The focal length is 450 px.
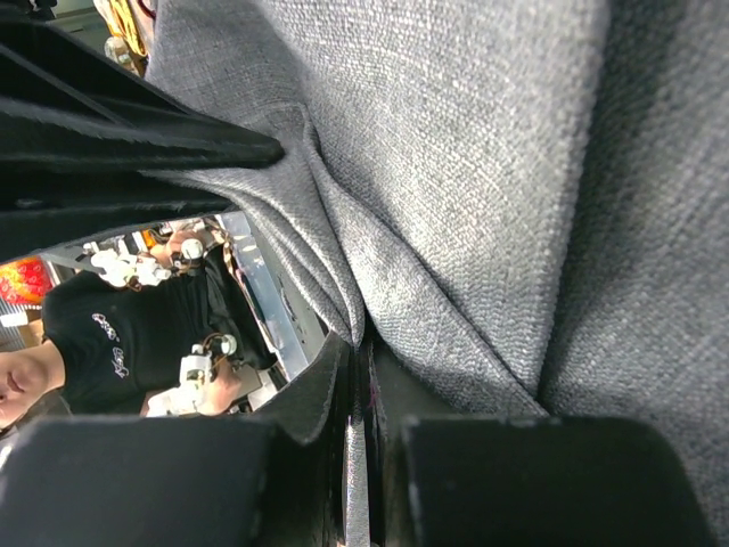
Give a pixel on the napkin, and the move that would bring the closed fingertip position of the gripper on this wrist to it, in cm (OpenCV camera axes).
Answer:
(478, 171), offset (2.0, -3.7, -8.0)

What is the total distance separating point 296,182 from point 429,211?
0.05 meters

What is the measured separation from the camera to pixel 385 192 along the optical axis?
3.92 inches

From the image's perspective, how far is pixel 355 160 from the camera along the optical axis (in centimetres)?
10.7

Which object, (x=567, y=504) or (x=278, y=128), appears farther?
(x=278, y=128)

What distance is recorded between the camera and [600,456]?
3.3 centimetres

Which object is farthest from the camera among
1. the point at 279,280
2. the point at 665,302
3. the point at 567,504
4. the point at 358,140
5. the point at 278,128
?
the point at 279,280

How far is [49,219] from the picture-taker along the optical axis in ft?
0.33

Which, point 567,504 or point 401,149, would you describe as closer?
point 567,504

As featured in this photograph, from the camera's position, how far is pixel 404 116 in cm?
8.1

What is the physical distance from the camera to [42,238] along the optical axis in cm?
10.1

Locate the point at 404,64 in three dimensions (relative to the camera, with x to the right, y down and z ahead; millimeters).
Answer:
(7, -35, 75)

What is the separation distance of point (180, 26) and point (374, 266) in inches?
3.20

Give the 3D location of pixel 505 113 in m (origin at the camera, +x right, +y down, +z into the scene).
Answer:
(0.019, -0.021, 0.059)

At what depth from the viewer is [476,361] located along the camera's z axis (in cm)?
8.4

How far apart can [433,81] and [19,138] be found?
0.09 m

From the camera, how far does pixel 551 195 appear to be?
0.06 meters

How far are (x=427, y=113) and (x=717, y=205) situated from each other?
0.143 ft
